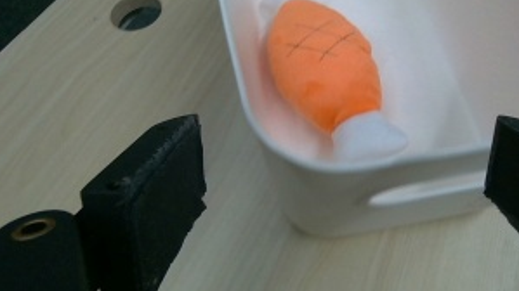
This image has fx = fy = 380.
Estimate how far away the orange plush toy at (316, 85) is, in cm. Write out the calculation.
Physical size: about 7.0 cm
Edges: (283, 98), (375, 63)
Size in the image = sqrt((375 - 283)^2 + (98 - 63)^2) = 98 px
Distance = focal length * physical size / size in the image = 380 * 7.0 / 98 = 27.1 cm
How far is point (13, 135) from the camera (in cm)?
29.8
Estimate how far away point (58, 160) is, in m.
0.288
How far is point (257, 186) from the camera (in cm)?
27.9
